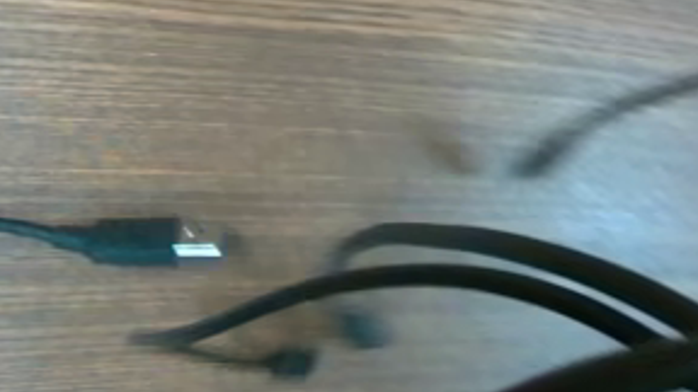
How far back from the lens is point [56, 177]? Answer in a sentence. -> That's 0.225 m.
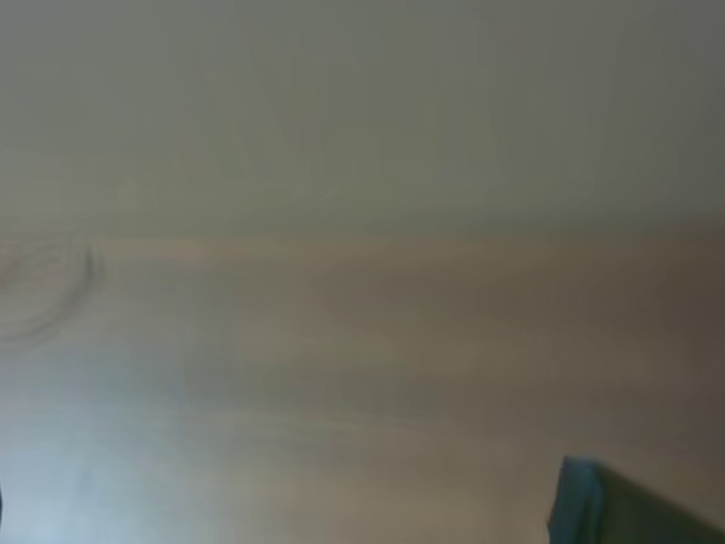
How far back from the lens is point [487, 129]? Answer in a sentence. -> That's 0.567 m.
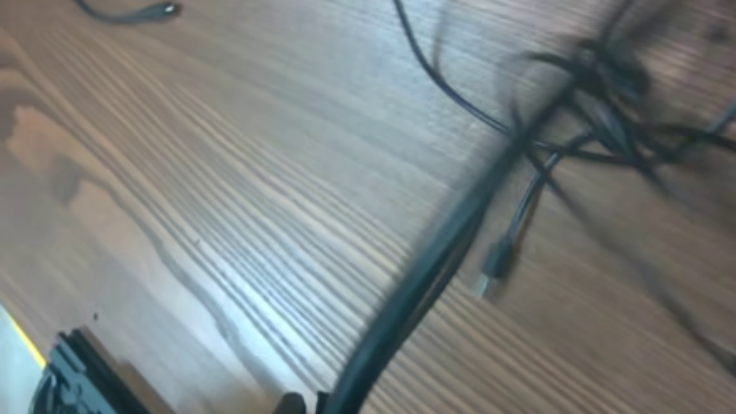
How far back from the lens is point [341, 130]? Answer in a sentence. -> That's 0.327 m.
